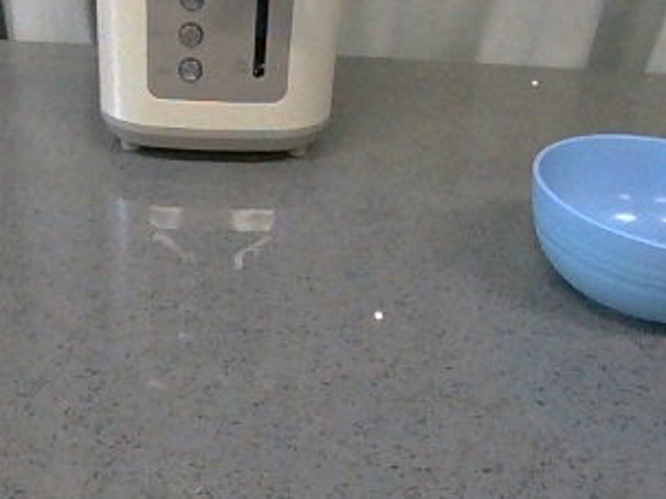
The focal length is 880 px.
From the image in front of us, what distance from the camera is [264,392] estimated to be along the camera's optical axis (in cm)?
35.7

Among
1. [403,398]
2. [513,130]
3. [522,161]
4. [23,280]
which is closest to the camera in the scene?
[403,398]

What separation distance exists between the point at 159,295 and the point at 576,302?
206mm

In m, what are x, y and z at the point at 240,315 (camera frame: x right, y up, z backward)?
(-0.044, -0.031, -0.409)

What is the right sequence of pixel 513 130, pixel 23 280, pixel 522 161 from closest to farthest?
pixel 23 280 < pixel 522 161 < pixel 513 130

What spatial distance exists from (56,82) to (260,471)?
1.576 feet

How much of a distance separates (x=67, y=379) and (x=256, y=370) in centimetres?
8.0

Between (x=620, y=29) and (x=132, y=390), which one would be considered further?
(x=620, y=29)

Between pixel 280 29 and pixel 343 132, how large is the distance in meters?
0.135

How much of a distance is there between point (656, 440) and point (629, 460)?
20 millimetres

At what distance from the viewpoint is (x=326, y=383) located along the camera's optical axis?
1.208 ft

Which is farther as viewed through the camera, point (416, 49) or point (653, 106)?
point (416, 49)

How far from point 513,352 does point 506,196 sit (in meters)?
0.176

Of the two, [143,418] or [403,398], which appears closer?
[143,418]

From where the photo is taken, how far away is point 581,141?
485mm

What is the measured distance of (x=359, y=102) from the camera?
708 mm

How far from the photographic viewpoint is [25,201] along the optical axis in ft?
1.635

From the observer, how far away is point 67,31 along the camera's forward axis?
79.5cm

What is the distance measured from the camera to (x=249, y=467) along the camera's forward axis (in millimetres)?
316

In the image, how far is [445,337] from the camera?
0.410 metres

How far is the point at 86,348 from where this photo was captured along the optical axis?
14.65 inches

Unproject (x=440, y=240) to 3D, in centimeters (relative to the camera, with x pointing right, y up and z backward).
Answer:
(5.8, 0.4, -49.9)

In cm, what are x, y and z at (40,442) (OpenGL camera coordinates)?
(-10.9, -7.2, -31.4)
